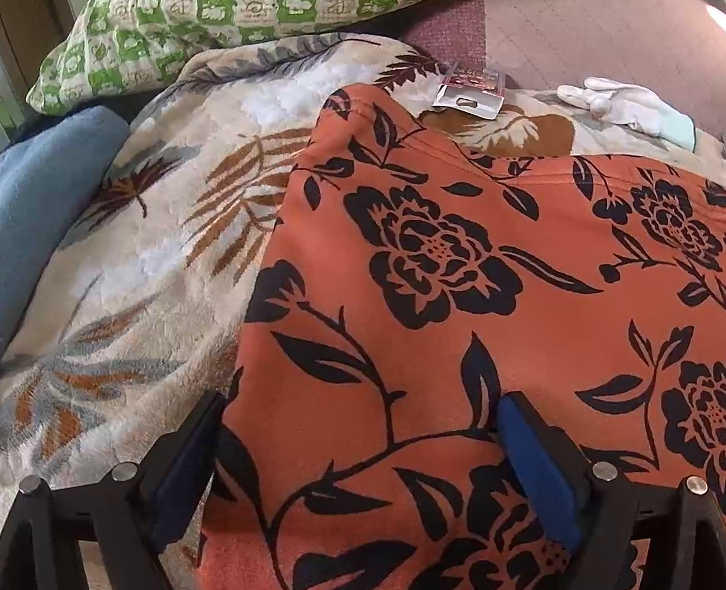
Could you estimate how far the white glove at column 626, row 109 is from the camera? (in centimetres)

27.9 centimetres

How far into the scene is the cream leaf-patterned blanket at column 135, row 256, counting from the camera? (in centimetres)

20.1 centimetres

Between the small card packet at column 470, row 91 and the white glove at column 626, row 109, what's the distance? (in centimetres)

18.5 centimetres

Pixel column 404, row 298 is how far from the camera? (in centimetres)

12.4 centimetres

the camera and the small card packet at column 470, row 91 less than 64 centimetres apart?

yep

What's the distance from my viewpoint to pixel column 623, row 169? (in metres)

0.179 metres

